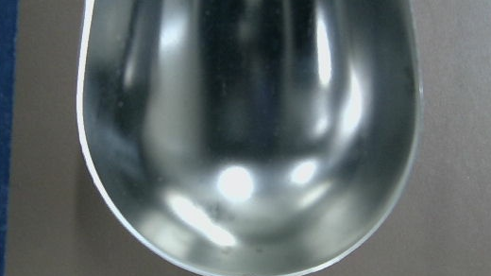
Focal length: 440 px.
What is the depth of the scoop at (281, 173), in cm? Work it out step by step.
Real size ≈ 9.7 cm
Edges: (91, 173), (407, 173)
Size in pixels = 407 − 91 = 316 px
Distance = focal length × real size / size in pixels = 440 × 9.7 / 316 = 13.5 cm
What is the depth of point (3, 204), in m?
0.17
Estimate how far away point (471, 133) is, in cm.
19.7
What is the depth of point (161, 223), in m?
0.12
